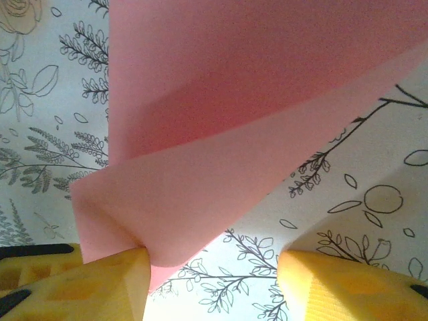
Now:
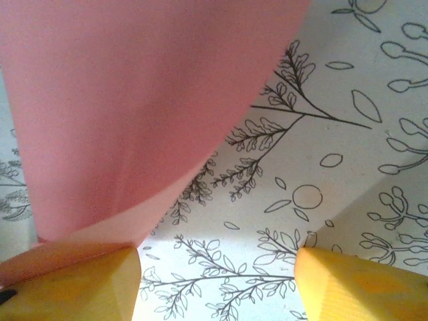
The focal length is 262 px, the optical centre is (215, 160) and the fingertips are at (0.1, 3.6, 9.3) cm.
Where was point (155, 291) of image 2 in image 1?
[201, 283]
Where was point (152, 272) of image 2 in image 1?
[199, 264]
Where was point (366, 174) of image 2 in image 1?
out of view
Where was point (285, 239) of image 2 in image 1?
[351, 244]
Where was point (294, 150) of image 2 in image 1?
[372, 143]
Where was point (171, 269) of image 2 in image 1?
[219, 263]
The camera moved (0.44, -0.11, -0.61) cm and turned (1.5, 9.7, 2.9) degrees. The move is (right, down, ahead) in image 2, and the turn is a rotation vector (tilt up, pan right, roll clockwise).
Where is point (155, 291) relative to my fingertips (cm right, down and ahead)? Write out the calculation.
In image 1: (201, 283)
Lens distortion: small
With the camera's turn undone = (201, 283) rotated by (-1.5, -9.7, -2.9) degrees = (162, 296)
Shift in x = 162 - 155 = 7 px, too small to triangulate
Depth by eye: about 11.3 cm
Right of the camera = (x - centre x) * depth / focal length = (155 - 215) * 11.3 / 262 = -2.6 cm
Down from the camera = (y - centre y) * depth / focal length = (291 - 160) * 11.3 / 262 = 5.7 cm
From the fingertips = (right, down, depth) - fingertips = (-2.6, 5.7, 11.3) - (0.1, 3.6, 9.3) = (-2.7, 2.1, 2.0) cm
Would closing now pinch that exact spot? no
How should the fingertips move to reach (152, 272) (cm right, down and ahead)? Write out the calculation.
In image 1: (199, 264)
Lens distortion: small
With the camera's turn undone = (199, 264) rotated by (-1.5, -9.7, -2.9) degrees = (159, 276)
Shift in x = 159 - 152 = 7 px, too small to triangulate
Depth by eye: about 10.9 cm
Right of the camera = (x - centre x) * depth / focal length = (152 - 215) * 10.9 / 262 = -2.6 cm
Down from the camera = (y - centre y) * depth / focal length = (272 - 160) * 10.9 / 262 = 4.7 cm
From the fingertips = (right, down, depth) - fingertips = (-2.6, 4.7, 10.9) - (0.1, 3.6, 9.3) = (-2.7, 1.1, 1.6) cm
Would closing now pinch that exact spot? maybe
